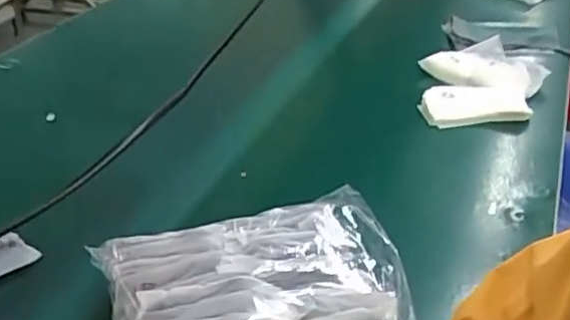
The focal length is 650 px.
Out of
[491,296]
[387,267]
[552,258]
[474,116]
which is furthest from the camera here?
[474,116]

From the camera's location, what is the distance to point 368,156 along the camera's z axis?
4.059ft

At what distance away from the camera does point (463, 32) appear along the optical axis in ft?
4.63

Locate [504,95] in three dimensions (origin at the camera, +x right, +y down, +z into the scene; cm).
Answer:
(38.7, -11.4, 113.1)

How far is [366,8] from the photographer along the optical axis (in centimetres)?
152.0

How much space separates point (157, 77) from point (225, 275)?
1106 millimetres

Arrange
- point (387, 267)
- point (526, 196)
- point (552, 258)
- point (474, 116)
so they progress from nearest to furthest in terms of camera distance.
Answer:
point (552, 258) < point (387, 267) < point (526, 196) < point (474, 116)

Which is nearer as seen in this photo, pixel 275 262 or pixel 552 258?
pixel 552 258

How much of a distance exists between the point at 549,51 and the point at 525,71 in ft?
0.58

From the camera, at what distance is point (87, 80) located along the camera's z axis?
1472 millimetres

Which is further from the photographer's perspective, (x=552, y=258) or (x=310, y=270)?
(x=310, y=270)

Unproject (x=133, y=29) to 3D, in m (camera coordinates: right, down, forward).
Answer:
(-0.319, -0.277, 1.438)

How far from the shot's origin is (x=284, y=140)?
111.7cm

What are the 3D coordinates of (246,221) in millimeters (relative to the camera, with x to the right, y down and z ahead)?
(-44, 71, 755)

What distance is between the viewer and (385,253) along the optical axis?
716mm

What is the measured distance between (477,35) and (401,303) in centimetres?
91.3

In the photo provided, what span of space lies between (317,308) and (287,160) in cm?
50.5

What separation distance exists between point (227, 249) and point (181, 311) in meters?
0.10

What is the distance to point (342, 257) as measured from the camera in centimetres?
71.9

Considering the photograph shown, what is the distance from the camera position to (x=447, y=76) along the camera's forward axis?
1.21 m

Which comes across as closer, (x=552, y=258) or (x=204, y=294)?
(x=552, y=258)

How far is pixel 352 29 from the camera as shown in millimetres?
1438

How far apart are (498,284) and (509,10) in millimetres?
1298
